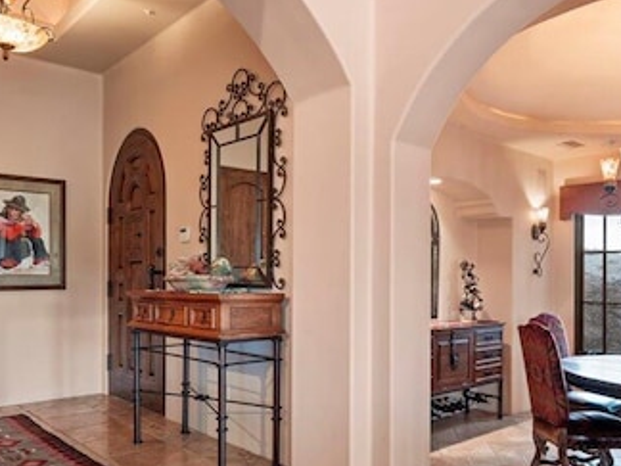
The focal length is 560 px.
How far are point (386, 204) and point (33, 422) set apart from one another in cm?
335

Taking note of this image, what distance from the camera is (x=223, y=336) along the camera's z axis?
2903mm

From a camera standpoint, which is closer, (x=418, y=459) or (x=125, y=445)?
(x=418, y=459)

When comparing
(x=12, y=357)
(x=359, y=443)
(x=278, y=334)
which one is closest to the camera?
(x=359, y=443)

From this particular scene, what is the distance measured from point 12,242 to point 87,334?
1.03 m

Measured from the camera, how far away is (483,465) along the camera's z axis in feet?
13.1

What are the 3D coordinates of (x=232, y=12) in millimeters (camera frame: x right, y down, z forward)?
(-359, -1045, 2804)

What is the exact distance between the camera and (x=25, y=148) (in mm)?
5183

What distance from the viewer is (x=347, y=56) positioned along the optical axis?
262 cm

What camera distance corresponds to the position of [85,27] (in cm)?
463

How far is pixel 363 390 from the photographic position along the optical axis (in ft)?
8.41

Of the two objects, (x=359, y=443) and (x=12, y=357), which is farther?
(x=12, y=357)

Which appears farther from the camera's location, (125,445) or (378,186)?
(125,445)

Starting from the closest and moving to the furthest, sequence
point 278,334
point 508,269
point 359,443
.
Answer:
point 359,443, point 278,334, point 508,269

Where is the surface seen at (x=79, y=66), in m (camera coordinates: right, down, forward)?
(-2.09, -1.50, 5.43)

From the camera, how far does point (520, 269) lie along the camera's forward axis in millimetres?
5922

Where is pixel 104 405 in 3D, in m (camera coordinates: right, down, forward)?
(-1.75, 1.49, 4.81)

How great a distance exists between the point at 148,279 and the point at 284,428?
2.06m

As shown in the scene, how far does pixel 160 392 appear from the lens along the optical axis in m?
4.42

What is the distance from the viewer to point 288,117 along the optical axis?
335 centimetres

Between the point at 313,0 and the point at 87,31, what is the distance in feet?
9.42

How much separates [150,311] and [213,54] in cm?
184

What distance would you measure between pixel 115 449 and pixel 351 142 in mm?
2459
